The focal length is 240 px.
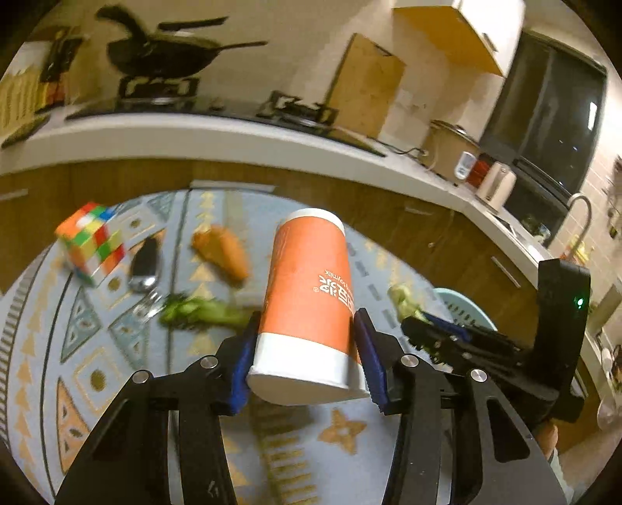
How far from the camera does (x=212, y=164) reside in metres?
0.33

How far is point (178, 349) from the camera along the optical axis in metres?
0.16

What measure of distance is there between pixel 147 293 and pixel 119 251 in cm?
6.4

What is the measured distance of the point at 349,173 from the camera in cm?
43.9

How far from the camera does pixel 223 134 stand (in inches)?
11.75

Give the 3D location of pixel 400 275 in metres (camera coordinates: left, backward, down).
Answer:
(-0.135, -0.345, 0.026)

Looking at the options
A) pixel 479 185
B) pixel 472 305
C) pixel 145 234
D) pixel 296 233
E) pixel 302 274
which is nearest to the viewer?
pixel 302 274

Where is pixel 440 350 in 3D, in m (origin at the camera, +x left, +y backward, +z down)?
(-0.095, -0.148, 0.068)

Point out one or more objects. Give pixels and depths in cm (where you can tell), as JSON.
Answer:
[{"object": "black car key", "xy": [143, 264], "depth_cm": 19.5}, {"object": "patterned tablecloth", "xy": [97, 368]}, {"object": "kitchen counter", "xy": [233, 136], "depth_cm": 30.6}]

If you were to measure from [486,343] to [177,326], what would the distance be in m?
0.28

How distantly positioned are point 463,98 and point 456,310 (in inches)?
44.61

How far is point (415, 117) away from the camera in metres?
1.03

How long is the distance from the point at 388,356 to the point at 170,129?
357mm

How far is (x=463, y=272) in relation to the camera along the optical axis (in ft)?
2.40

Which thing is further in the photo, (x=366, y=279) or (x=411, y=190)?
(x=411, y=190)

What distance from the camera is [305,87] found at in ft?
2.54

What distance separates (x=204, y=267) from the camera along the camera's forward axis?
9.37 inches
